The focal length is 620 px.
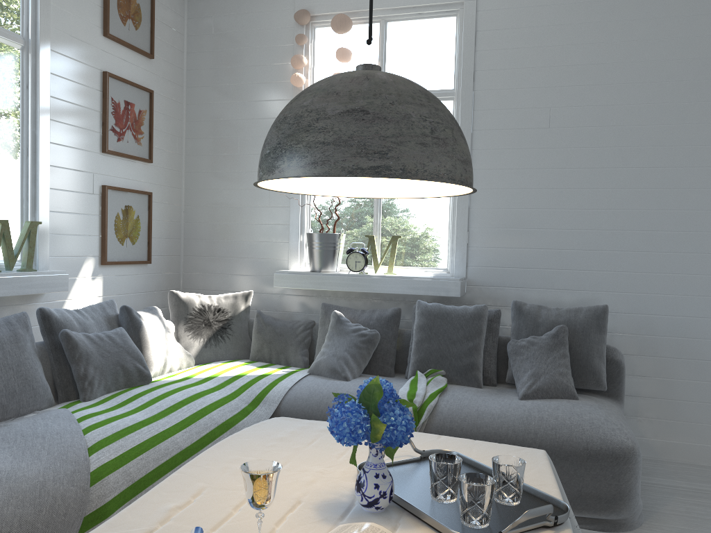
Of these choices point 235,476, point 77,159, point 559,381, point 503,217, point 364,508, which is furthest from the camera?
point 503,217

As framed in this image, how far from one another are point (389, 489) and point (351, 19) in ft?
13.9

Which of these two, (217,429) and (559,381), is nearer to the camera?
(217,429)

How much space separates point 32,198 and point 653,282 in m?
4.21

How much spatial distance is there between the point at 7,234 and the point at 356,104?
299cm

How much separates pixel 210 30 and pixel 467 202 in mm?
2691

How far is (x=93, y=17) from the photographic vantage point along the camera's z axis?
4.31 metres

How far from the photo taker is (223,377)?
4.06 metres

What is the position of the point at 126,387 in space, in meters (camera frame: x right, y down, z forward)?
(-1.37, 0.66, 3.67)

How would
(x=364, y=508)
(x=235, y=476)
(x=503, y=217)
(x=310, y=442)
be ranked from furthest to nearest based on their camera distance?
(x=503, y=217) > (x=310, y=442) > (x=235, y=476) > (x=364, y=508)

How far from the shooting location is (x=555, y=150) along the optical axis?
4513 mm

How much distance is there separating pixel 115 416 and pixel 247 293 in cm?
190

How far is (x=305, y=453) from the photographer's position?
6.97 ft

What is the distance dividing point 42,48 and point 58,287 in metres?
1.51

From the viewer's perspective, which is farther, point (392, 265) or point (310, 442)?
point (392, 265)

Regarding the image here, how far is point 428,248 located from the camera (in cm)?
489

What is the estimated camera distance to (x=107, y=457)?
2.66 metres

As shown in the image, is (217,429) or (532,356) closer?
(217,429)

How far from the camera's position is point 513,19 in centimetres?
457

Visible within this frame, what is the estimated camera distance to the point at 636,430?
4.42 meters

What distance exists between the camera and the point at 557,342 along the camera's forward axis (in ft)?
13.0

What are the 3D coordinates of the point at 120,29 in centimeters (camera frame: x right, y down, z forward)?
(-174, -184, 455)

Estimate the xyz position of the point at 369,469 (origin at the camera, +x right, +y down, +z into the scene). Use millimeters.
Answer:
(39, 522, 1674)
